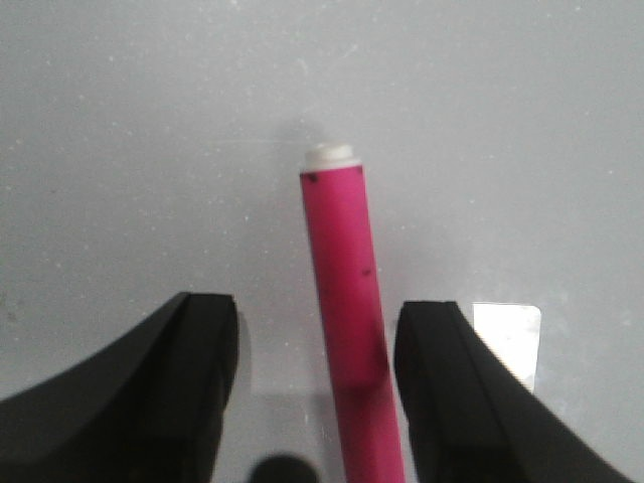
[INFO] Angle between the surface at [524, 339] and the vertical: 88°
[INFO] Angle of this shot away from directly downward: 9°
